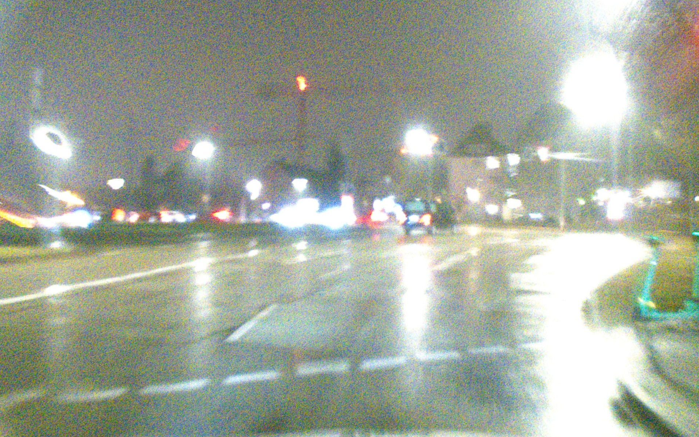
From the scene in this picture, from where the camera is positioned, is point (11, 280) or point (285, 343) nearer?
point (285, 343)

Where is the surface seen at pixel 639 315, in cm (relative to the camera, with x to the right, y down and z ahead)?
(396, 127, 804)

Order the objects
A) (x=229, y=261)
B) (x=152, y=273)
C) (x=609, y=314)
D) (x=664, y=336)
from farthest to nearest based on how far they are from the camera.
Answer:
1. (x=229, y=261)
2. (x=152, y=273)
3. (x=609, y=314)
4. (x=664, y=336)

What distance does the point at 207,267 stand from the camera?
1495 cm

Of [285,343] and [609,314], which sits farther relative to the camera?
[609,314]

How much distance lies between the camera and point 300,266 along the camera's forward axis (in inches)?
602

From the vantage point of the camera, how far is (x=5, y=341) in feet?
21.3

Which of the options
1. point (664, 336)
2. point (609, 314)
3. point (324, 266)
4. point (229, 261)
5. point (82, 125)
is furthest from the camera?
point (82, 125)

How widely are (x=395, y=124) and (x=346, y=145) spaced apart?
163 inches

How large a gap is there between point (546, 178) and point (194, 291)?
39.7 meters

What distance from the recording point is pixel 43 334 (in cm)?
690

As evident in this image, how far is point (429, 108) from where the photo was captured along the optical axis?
149 feet

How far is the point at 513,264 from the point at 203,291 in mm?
9015

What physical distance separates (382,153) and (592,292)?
118 ft

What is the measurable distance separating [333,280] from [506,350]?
20.7 ft

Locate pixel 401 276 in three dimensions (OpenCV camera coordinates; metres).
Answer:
(1.16, 1.23, 13.28)

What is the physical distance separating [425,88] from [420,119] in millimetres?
2289

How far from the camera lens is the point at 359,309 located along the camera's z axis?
906 centimetres

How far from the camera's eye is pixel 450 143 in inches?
1786

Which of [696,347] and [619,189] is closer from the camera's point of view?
[696,347]

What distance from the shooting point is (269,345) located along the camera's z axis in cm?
667

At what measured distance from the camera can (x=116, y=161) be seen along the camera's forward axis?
90.3 feet

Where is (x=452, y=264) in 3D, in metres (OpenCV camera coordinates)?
(2.78, 1.19, 15.98)
